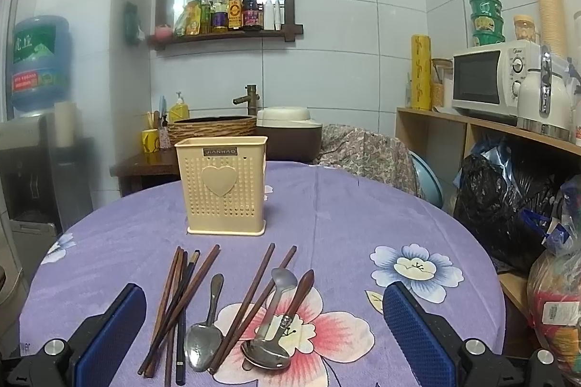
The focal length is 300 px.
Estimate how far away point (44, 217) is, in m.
0.93
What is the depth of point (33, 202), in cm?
91.4
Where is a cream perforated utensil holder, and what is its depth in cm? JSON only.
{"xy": [222, 186], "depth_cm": 46.1}
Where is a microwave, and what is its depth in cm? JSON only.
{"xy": [493, 78], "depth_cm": 68.5}
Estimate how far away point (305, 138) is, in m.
0.98
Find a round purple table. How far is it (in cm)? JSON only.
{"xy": [430, 226], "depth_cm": 48.3}
